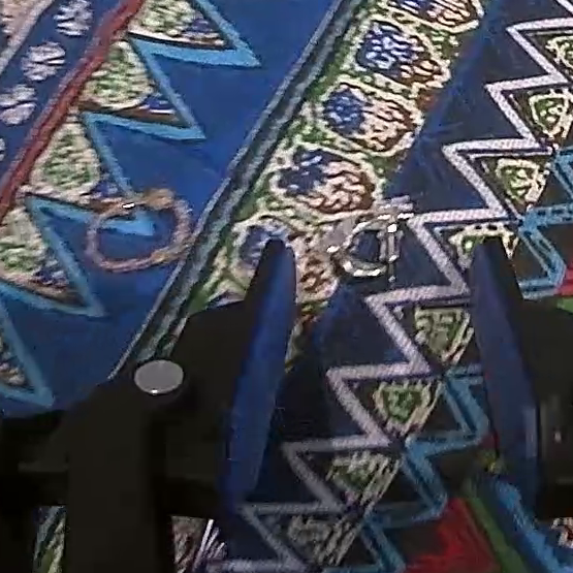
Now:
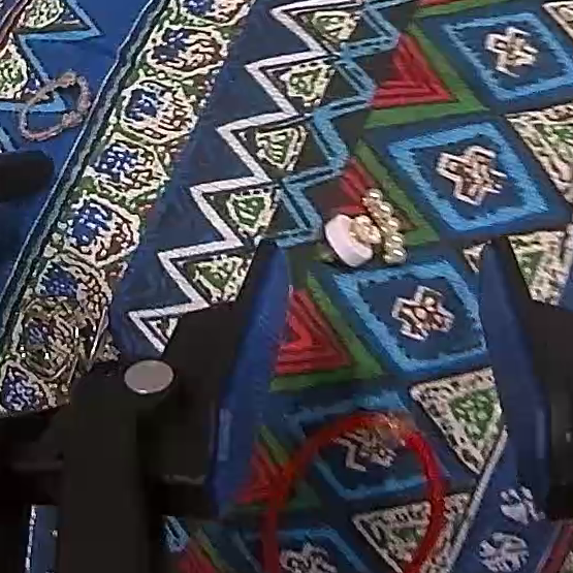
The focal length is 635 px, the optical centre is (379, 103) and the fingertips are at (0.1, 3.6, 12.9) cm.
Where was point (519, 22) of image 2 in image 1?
out of view
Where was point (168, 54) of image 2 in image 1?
[301, 184]
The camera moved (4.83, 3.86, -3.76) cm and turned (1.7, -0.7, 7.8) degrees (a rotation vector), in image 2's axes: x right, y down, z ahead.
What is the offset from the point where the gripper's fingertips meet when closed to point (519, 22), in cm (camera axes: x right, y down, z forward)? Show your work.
Same point in image 1: out of view, so can't triangulate
Depth ~ 17.4 cm
Right of the camera = (x - centre x) * depth / focal length = (519 - 379) * 17.4 / 635 = 3.8 cm
Down from the camera = (y - centre y) * depth / focal length = (22 - 103) * 17.4 / 635 = -2.2 cm
From the fingertips = (right, down, depth) - fingertips = (3.8, -2.2, 17.4) - (0.1, 3.6, 12.9) = (3.7, -5.8, 4.5) cm
Between the fingers? no
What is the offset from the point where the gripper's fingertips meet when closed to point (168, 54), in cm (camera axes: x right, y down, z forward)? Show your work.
Same point in image 1: (301, 184)
Lens distortion: small
Corrected for the turn = (301, 184) rotated by (-1.7, 0.7, -7.8) degrees = (322, 212)
Shift in y = 212 - 54 = 158 px
Pixels from centre = 212 - 103 = 109 px
Depth = (focal length * move down - pixels from centre * move ahead) / shift = (635 * 3.86 - 109 * (-3.76)) / 158 = (2451.1 - (-409.84)) / 158 = 2860.94 / 158 = 18.1 cm
Right of the camera ~ -6.3 cm
Down from the camera ~ -1.5 cm
From the fingertips = (right, down, depth) - fingertips = (-6.3, -1.5, 18.1) - (0.1, 3.6, 12.9) = (-6.4, -5.1, 5.2) cm
Between the fingers? no
